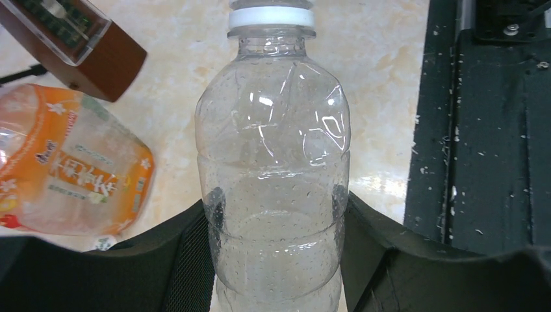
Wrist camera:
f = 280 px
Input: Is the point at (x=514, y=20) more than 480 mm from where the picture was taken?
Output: No.
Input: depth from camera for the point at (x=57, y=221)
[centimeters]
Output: 22.7
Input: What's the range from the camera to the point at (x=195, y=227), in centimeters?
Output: 9.2
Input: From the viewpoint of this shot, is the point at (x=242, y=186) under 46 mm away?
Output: No.
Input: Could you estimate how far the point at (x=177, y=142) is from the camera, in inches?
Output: 13.5
